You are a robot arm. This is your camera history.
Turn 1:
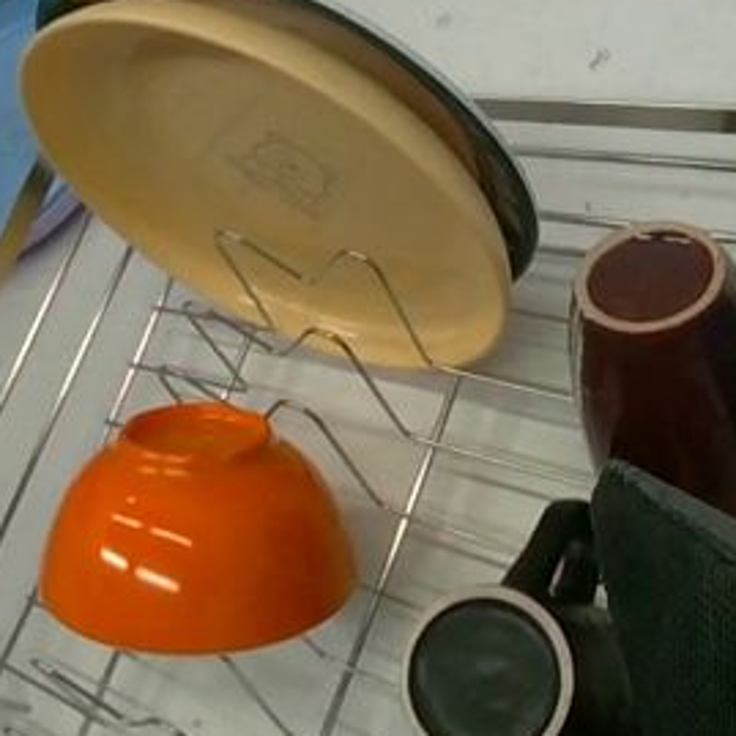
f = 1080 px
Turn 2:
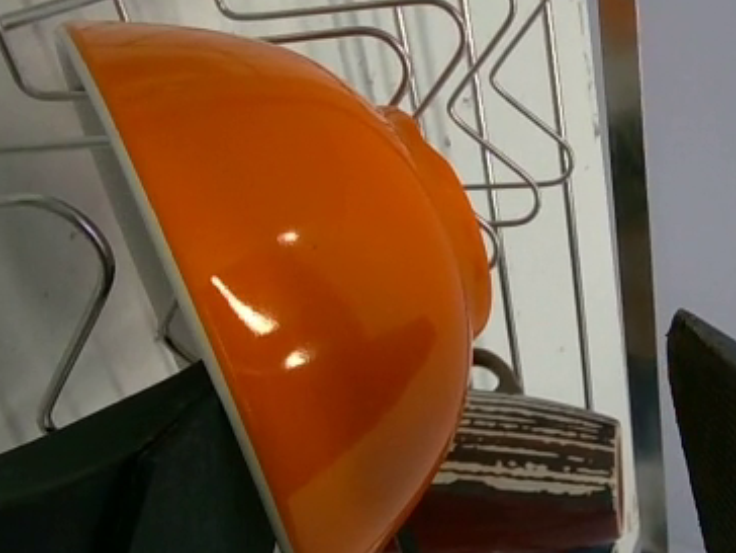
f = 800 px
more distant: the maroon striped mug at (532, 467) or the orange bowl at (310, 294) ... the maroon striped mug
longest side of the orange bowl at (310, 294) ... 96 mm
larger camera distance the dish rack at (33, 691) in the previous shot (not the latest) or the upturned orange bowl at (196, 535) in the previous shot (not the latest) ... the dish rack
